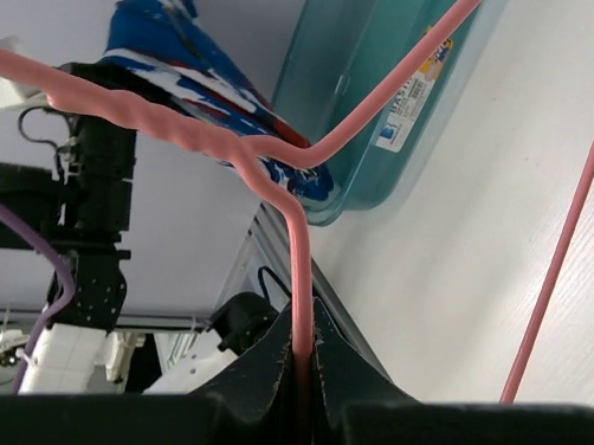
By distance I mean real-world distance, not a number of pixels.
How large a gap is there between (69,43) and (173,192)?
255 mm

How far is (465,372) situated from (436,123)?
262 mm

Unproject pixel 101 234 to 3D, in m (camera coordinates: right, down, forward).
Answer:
(-0.177, 0.012, 0.424)

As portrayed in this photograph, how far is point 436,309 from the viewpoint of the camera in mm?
470

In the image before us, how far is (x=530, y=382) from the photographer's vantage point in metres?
0.371

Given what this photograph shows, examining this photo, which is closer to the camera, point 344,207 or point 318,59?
point 344,207

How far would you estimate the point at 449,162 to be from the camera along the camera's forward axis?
1.583 feet

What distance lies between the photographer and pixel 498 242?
0.419m

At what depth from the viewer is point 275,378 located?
3.30 inches

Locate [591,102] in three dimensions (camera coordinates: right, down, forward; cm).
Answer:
(23.6, -9.7, 36.4)

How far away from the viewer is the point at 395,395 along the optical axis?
0.249 ft

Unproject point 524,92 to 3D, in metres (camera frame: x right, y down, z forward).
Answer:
(0.208, -0.118, 0.418)

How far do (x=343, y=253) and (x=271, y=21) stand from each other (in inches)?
13.50

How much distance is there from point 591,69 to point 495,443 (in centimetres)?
42.9

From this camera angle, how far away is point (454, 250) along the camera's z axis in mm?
460

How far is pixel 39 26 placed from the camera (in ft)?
1.880

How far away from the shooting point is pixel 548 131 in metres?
0.392

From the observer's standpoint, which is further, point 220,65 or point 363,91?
point 363,91

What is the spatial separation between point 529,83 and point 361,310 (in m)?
0.310

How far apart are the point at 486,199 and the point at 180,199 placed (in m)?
0.499

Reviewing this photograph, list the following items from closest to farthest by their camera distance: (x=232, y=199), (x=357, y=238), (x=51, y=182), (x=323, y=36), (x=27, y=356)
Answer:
(x=51, y=182)
(x=27, y=356)
(x=357, y=238)
(x=323, y=36)
(x=232, y=199)

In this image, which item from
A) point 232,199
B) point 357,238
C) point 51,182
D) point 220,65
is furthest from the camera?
point 232,199

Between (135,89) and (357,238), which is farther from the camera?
(357,238)
